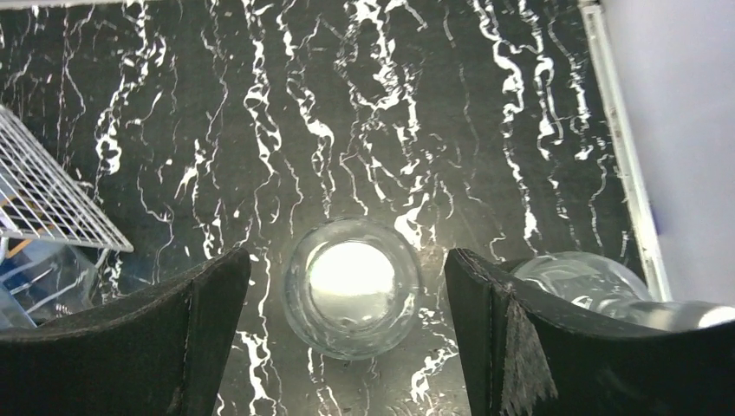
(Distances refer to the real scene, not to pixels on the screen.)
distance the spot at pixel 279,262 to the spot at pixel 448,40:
31 centimeters
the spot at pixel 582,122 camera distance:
41 centimeters
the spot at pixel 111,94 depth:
40 centimeters
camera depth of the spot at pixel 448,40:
42 centimeters
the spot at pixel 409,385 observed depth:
35 centimeters
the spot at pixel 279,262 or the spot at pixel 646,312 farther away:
the spot at pixel 279,262
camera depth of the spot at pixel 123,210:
37 centimeters
